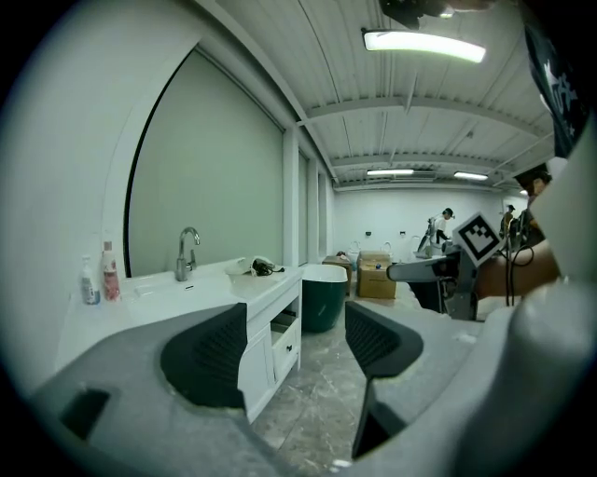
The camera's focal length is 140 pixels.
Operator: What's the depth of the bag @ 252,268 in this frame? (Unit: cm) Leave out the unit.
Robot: 72.7
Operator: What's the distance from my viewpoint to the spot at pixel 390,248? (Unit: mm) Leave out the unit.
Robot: 3912
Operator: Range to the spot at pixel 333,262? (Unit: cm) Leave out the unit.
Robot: 230.5
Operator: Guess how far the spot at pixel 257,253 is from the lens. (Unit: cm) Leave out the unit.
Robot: 138.1
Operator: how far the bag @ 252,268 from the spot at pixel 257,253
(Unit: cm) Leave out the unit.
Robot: 67.4
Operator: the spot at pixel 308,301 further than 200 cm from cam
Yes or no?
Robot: No.
